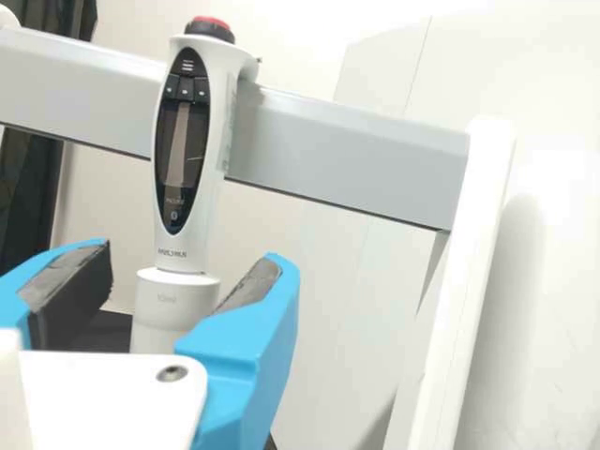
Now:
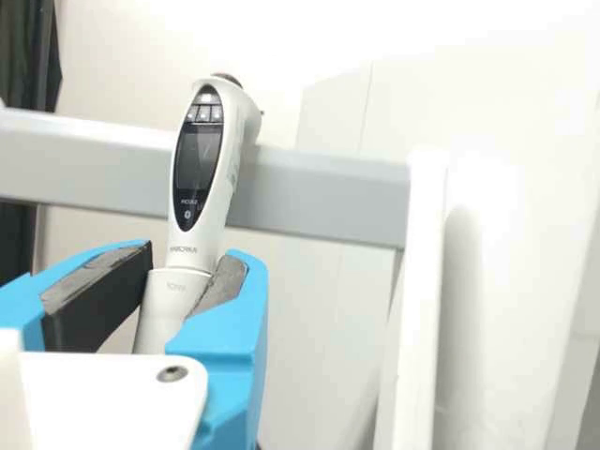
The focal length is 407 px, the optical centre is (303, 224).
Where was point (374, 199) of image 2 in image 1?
[421, 170]
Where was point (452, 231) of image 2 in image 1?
[504, 218]
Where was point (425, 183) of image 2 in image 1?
[485, 157]
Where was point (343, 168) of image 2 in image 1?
[390, 130]
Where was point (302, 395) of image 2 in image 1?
[309, 371]
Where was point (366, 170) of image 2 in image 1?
[416, 135]
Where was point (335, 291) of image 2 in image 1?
[357, 269]
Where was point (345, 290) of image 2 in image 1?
[368, 269]
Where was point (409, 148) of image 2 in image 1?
[463, 119]
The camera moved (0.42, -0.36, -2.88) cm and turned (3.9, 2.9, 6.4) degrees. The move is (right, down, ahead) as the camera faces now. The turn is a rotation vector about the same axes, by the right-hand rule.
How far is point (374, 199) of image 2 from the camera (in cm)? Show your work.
Match in image 1: (421, 170)
Lens distortion: small
Without the rotation = (421, 170) rotated by (-3.9, -2.9, -6.4) degrees = (393, 187)
Disparity in x = 393 - 374 = 19 px
Pixels from centre = 393 - 303 = 90 px
Depth = (focal length * move right - pixels from centre * move ahead) / disparity = (407 * 0.42 - 90 * (-2.88)) / 19 = (170.94 - (-259.2)) / 19 = 430.14 / 19 = 22.6 cm
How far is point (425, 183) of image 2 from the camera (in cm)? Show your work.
Match in image 1: (485, 157)
Lens distortion: small
Without the rotation = (485, 157) rotated by (-3.9, -2.9, -6.4) degrees = (452, 168)
Disparity in x = 452 - 425 = 27 px
Pixels from centre = 452 - 303 = 149 px
Depth = (focal length * move right - pixels from centre * move ahead) / disparity = (407 * 0.42 - 149 * (-2.88)) / 27 = (170.94 - (-429.12)) / 27 = 600.06 / 27 = 22.2 cm
